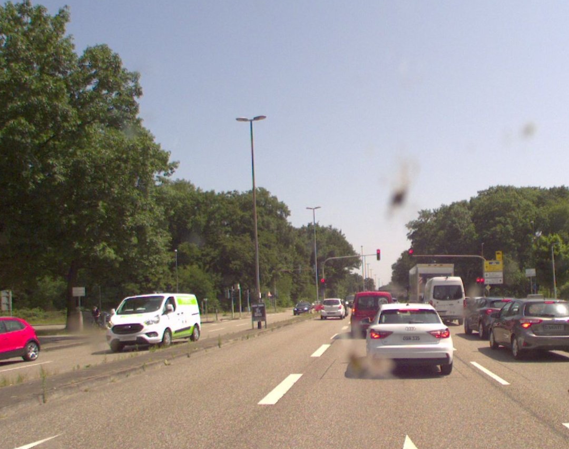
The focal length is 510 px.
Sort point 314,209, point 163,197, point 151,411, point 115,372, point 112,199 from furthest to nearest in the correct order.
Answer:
point 314,209, point 163,197, point 112,199, point 115,372, point 151,411

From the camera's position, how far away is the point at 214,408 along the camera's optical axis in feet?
23.4

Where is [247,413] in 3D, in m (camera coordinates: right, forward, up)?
(-0.46, 6.74, -2.51)

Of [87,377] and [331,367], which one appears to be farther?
[331,367]

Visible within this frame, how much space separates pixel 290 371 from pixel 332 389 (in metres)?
2.38

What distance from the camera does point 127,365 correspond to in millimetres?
11319

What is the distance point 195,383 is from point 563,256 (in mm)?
49705

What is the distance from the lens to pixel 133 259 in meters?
43.3

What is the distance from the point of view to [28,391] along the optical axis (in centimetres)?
838

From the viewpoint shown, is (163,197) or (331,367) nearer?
(331,367)

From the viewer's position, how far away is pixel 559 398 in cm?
663

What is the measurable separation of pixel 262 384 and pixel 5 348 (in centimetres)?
1083

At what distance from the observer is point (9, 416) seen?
7225 mm

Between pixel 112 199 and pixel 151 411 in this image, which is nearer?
pixel 151 411

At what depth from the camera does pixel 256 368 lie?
11188mm

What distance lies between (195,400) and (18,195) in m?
21.1

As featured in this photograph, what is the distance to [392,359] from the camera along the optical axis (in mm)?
9215

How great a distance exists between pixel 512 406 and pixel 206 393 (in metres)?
4.79

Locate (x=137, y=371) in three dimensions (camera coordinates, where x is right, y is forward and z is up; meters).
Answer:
(-2.93, 10.84, -3.03)

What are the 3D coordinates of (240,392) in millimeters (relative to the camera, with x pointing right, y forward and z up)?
(-668, 8249, -2719)

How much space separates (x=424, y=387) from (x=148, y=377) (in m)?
5.45

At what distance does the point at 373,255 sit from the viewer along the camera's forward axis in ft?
176

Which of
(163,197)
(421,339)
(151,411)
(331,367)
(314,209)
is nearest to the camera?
(151,411)
